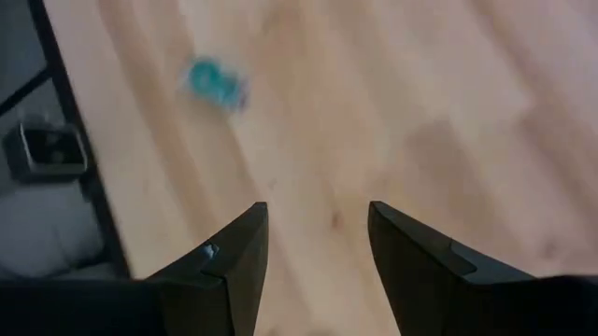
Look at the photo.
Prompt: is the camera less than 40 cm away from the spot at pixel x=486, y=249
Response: yes

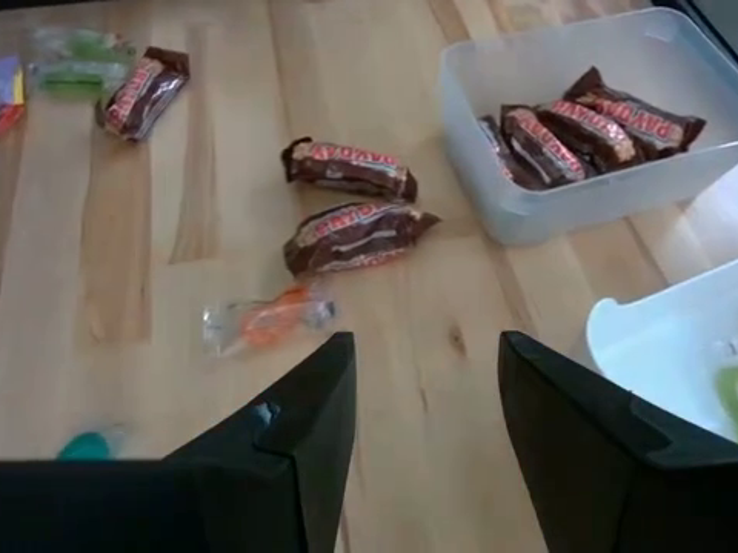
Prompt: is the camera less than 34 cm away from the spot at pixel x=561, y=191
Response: yes

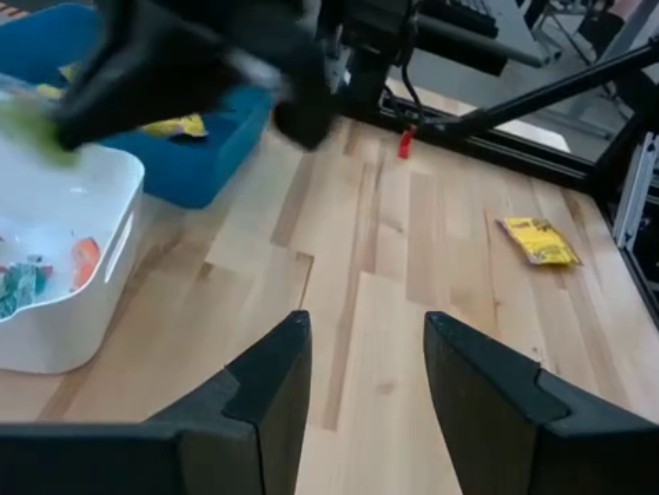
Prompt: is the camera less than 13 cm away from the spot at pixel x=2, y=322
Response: no

